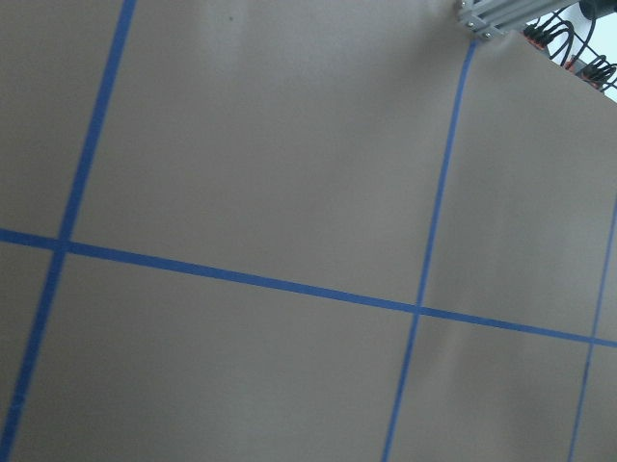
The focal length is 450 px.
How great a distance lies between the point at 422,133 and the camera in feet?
1.82

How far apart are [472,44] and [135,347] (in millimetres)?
546

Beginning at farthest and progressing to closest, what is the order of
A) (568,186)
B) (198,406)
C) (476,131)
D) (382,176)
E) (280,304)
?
(568,186) → (476,131) → (382,176) → (280,304) → (198,406)

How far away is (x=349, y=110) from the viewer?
0.51 metres

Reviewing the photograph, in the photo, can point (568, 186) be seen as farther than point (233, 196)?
Yes

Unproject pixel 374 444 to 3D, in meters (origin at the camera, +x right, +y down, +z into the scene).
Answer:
(0.079, 0.254, 0.537)

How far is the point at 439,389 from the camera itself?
1.916ft

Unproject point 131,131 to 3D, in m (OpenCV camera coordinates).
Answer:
(-0.157, -0.091, 0.398)

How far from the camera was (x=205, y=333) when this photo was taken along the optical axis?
43.7 centimetres

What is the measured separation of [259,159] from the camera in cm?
45.6

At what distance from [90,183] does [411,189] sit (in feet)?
1.17

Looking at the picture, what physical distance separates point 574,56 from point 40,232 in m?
0.86

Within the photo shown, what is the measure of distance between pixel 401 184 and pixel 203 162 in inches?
9.52

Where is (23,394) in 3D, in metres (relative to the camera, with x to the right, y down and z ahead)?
(-0.235, 0.133, 0.366)

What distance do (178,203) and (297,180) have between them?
0.416 feet

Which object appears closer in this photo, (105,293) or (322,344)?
(105,293)

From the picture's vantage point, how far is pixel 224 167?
0.44 m

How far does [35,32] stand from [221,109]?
162mm

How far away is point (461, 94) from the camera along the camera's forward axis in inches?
23.00

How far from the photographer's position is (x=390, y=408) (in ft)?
1.79

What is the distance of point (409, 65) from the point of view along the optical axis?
1.780 feet

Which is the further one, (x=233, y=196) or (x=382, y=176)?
(x=382, y=176)

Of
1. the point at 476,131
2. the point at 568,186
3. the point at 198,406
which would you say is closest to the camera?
the point at 198,406
